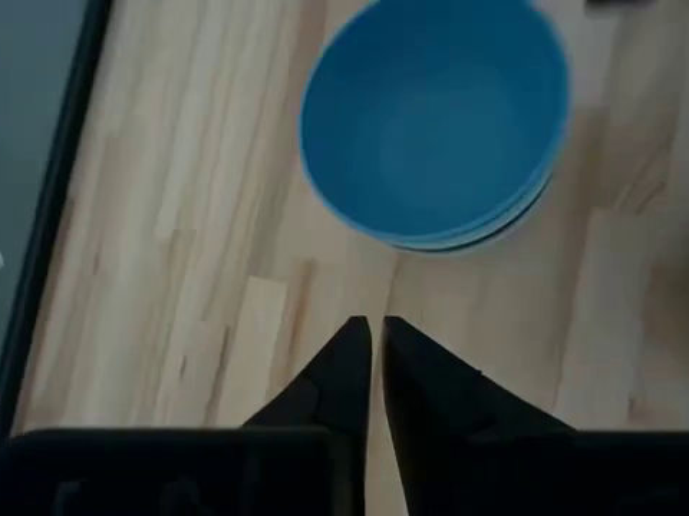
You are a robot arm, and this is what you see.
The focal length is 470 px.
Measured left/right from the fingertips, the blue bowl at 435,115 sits 2.0 in right.
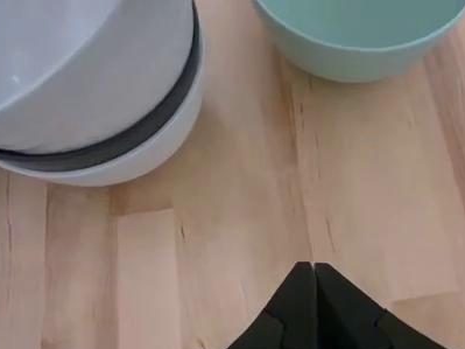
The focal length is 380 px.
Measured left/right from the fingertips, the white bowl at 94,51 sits 3.5 in left.
